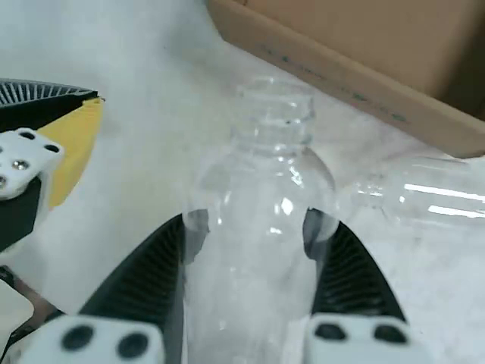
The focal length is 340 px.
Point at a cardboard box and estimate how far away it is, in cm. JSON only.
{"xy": [359, 89], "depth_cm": 17.6}
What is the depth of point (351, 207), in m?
0.205
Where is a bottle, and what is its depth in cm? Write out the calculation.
Pixel: (421, 189)
Edges: (413, 225), (416, 157)
Apparent size = √((416 - 413)² + (225 - 157)²) = 68 px
Real size ≈ 4.0 cm
Depth = focal length · real size / apparent size = 340 · 4.0 / 68 = 20.0 cm
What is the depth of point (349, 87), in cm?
18.1
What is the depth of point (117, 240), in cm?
21.9
